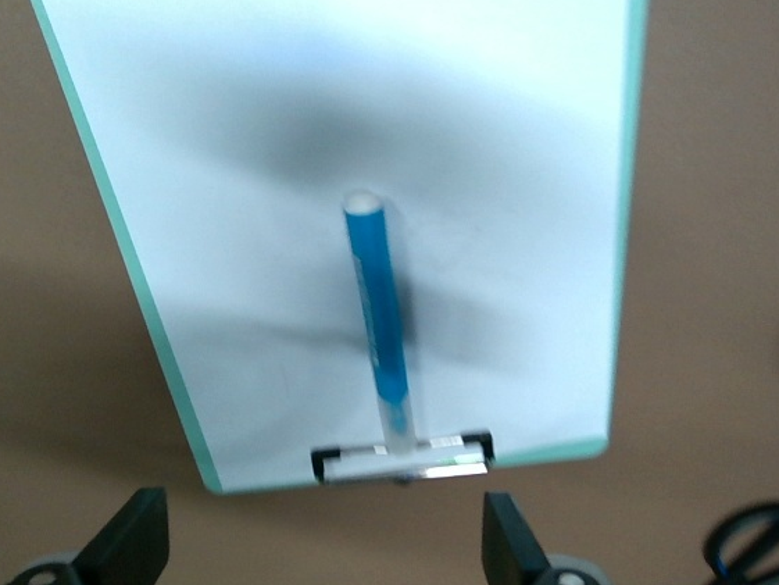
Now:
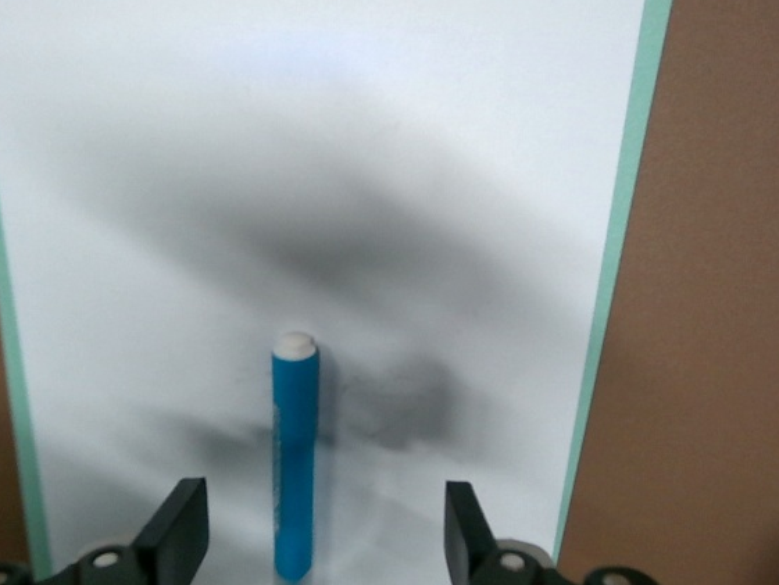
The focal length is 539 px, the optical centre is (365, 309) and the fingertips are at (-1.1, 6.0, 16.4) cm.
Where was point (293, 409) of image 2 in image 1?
[372, 255]
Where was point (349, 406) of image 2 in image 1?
[418, 246]
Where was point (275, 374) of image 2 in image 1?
[350, 230]
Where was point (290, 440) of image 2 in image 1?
[374, 282]
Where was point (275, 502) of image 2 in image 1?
[370, 337]
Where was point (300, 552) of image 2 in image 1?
[397, 379]
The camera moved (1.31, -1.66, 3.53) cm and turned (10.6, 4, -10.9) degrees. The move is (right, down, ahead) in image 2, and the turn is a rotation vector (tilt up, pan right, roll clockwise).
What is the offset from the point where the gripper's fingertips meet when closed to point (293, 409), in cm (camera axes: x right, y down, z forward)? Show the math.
Match in image 1: (372, 255)
Lens distortion: small
Without the rotation = (372, 255) rotated by (-10.6, -4, 10.9) degrees = (335, 353)
Parallax in y = 353 − 409 = -56 px
Pixels from centre = 353 − 309 = 44 px
Depth = (focal length × move down − pixels from centre × move ahead) ÷ parallax = (539 × (-1.66) − 44 × 3.53) ÷ (-56) = (-894.74 − 155.32) ÷ (-56) = -1050.06 ÷ (-56) = 18.8 cm
Right of the camera = (x − centre x) × depth ÷ focal length = (293 − 365) × 18.8 ÷ 539 = -2.5 cm
Down from the camera = (y − centre y) × depth ÷ focal length = (409 − 309) × 18.8 ÷ 539 = 3.5 cm
Offset = (right, down, depth) − fingertips = (-2.5, 3.5, 18.8) − (-1.1, 6.0, 16.4) = (-1.4, -2.5, 2.4) cm
Between the fingers? no
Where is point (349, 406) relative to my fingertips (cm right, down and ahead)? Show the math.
Match in image 1: (418, 246)
Lens distortion: small
Without the rotation = (418, 246) rotated by (-10.6, -4, 10.9) degrees = (382, 353)
Parallax in y = 353 − 406 = -53 px
Pixels from centre = 353 − 309 = 44 px
Depth = (focal length × move down − pixels from centre × move ahead) ÷ parallax = (539 × (-1.66) − 44 × 3.53) ÷ (-53) = (-894.74 − 155.32) ÷ (-53) = -1050.06 ÷ (-53) = 19.8 cm
Right of the camera = (x − centre x) × depth ÷ focal length = (349 − 365) × 19.8 ÷ 539 = -0.6 cm
Down from the camera = (y − centre y) × depth ÷ focal length = (406 − 309) × 19.8 ÷ 539 = 3.6 cm
Offset = (right, down, depth) − fingertips = (-0.6, 3.6, 19.8) − (-1.1, 6.0, 16.4) = (0.5, -2.4, 3.4) cm
Between the fingers? no
